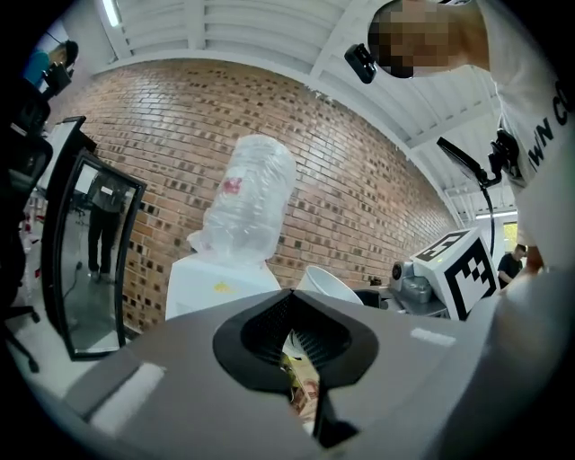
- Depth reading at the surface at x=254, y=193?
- 37.1 cm
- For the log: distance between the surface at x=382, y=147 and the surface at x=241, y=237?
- 157.3 cm
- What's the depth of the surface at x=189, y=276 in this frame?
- 26.9 cm
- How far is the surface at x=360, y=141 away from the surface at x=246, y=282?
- 137.5 cm
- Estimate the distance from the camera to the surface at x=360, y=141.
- 101.6 cm
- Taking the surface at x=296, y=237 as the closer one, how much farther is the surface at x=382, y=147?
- 32.8 cm
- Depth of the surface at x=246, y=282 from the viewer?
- 30.9 cm
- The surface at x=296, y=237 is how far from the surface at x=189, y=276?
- 59.1 cm
